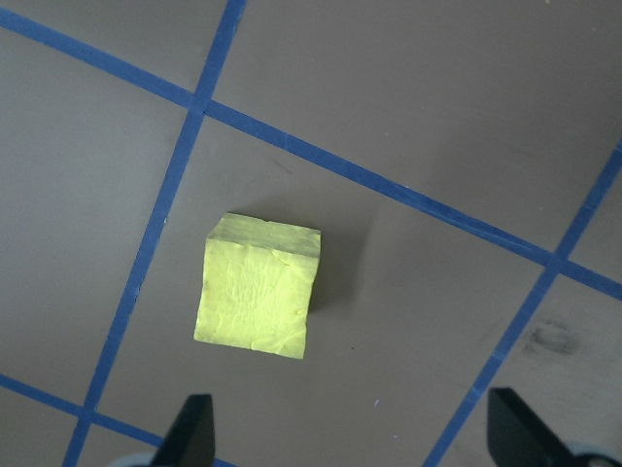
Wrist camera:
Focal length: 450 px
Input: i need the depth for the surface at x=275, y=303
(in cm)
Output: ~23.6 centimetres.
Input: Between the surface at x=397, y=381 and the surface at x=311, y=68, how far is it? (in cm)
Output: ~21.5 centimetres.
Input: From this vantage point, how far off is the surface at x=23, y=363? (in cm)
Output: ~31.9 centimetres.
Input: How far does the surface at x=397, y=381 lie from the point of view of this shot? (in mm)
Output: ~314 millimetres.
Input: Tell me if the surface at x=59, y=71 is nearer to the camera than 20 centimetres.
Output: No.
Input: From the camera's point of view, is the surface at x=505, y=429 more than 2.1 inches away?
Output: Yes.
